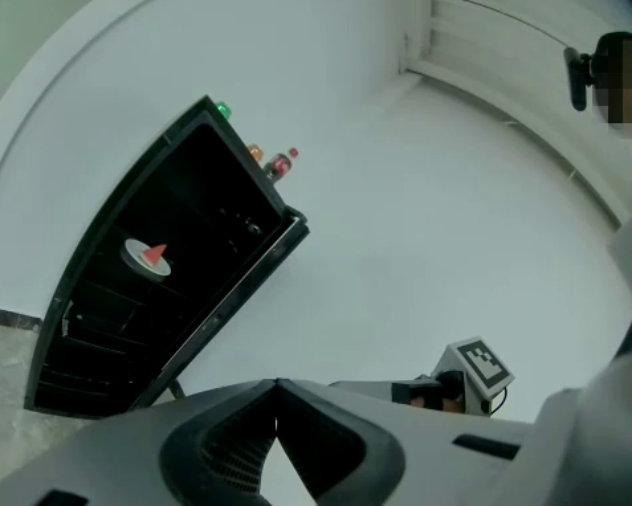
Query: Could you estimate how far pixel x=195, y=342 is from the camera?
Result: 48.8 cm.
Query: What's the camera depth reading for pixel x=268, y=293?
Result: 89.8 cm.
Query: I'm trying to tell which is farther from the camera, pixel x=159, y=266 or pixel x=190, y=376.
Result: Pixel x=190, y=376.
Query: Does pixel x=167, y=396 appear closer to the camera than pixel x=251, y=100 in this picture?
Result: No.
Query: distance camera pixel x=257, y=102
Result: 66.6 cm.
